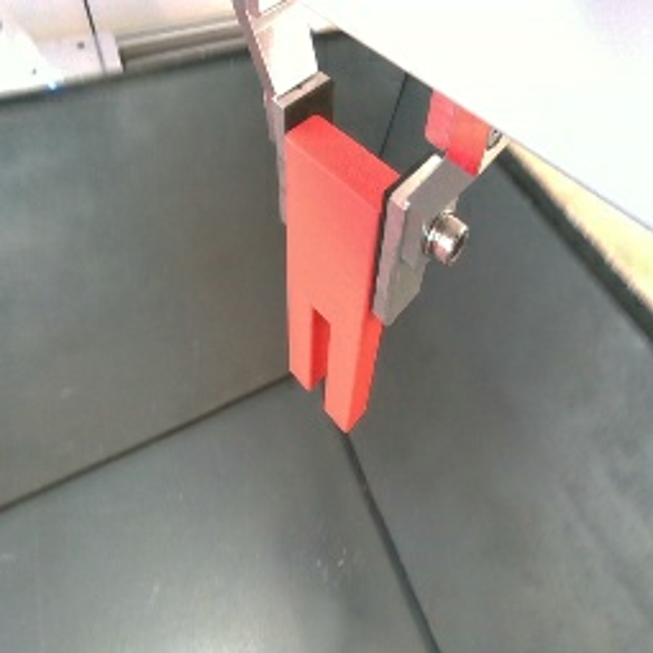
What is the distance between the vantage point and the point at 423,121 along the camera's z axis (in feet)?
1.17

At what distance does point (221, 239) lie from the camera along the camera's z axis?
337 millimetres

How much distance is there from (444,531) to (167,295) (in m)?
0.25

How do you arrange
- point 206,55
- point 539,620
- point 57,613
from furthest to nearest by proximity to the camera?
point 206,55 > point 57,613 > point 539,620

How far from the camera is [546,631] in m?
0.25

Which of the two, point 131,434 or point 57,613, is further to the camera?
point 131,434

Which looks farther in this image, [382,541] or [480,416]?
[382,541]

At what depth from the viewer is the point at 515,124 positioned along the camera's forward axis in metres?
0.07

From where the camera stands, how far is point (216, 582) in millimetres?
297

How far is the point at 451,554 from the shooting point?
0.931 ft

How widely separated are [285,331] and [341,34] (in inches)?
7.92

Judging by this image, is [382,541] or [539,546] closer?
[539,546]

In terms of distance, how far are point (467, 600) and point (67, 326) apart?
329 mm

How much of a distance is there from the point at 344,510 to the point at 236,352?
0.14 m

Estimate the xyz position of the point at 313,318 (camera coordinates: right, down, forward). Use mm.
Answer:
(-5, -2, 167)

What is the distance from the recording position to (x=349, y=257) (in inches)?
5.09

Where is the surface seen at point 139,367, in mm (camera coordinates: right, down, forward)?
(-153, 25, 325)

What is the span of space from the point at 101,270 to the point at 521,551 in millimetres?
337

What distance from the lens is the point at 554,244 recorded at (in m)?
0.28

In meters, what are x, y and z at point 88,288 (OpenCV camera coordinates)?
(-0.184, -0.022, 0.304)

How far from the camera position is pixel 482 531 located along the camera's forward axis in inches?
10.85

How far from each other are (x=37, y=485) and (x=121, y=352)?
0.10 metres

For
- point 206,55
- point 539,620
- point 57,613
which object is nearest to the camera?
point 539,620
